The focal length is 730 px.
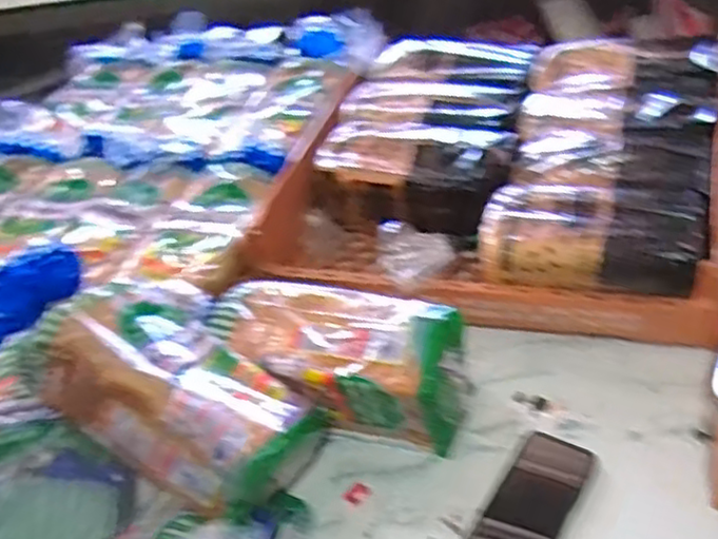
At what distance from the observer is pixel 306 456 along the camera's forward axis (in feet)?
2.52

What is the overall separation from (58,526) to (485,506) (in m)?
0.38

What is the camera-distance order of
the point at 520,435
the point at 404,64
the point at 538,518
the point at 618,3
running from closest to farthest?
1. the point at 538,518
2. the point at 520,435
3. the point at 404,64
4. the point at 618,3

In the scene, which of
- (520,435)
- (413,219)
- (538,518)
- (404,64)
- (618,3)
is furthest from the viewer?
(618,3)

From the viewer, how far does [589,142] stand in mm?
877

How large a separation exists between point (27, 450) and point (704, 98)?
81.7 centimetres

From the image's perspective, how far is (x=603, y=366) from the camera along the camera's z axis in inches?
29.78

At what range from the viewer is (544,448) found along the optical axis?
27.37 inches

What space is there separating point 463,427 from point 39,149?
0.77m

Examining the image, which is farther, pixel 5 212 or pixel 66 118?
pixel 66 118

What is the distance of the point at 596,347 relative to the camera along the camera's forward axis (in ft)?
2.56

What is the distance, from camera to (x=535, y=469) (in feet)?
2.22

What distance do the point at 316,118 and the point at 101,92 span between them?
42.1 cm

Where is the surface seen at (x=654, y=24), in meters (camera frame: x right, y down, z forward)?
(0.835, -0.697, 1.988)

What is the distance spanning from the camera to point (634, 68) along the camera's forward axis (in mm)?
989

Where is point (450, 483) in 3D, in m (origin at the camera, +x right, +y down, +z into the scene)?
(0.092, 0.213, 0.713)

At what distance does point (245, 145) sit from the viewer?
1.02 meters

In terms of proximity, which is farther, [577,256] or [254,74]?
[254,74]

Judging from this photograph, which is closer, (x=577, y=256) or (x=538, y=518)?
(x=538, y=518)

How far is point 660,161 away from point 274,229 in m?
0.47

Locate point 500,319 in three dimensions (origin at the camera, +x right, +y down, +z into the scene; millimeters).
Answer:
(156, 54, 790)

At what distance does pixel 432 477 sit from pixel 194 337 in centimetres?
27.4

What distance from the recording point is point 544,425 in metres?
0.72
